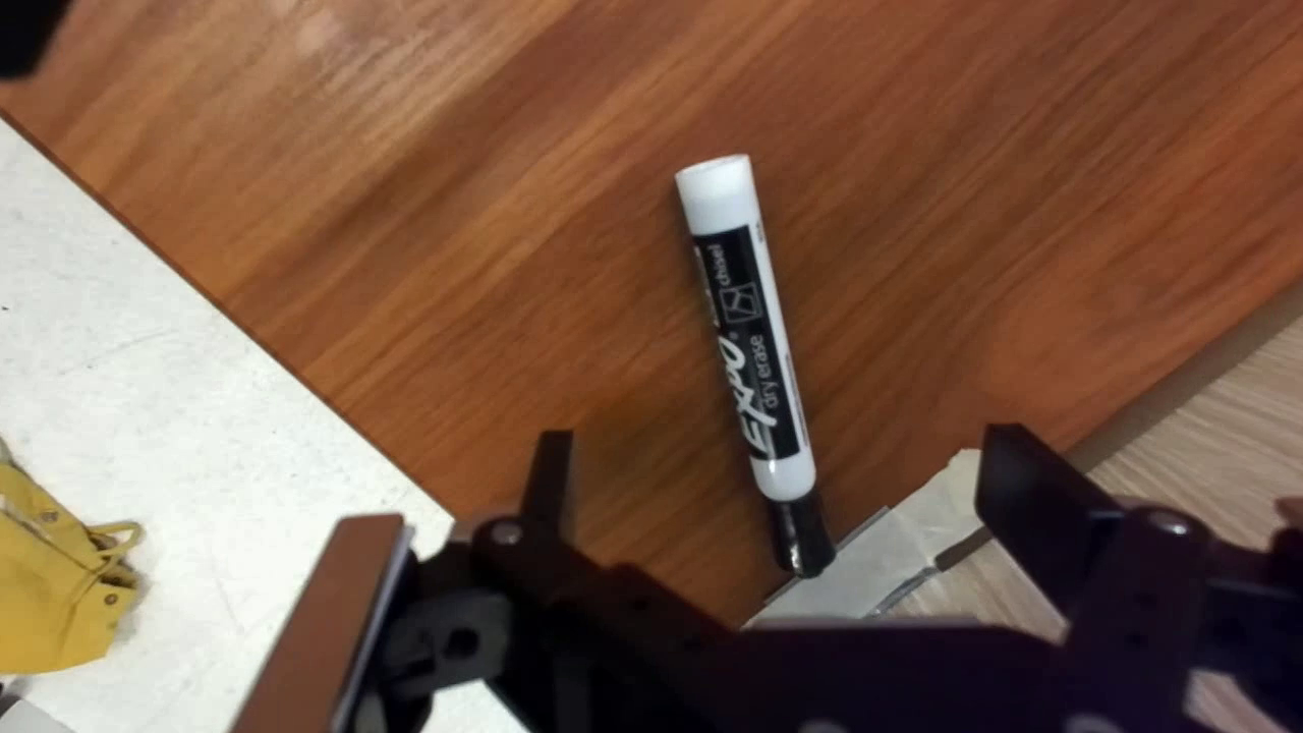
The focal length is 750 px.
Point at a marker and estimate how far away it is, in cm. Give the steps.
Location: (748, 326)
Edges: (725, 376), (792, 362)
Span in the image = √((792 − 725)² + (376 − 362)²) = 68 px
Real span ≈ 1.8 cm
Depth = focal length × real span ÷ span in the image = 750 × 1.8 ÷ 68 = 19.9 cm
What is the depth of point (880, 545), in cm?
22.6
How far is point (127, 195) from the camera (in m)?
0.185
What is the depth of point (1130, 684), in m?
0.074
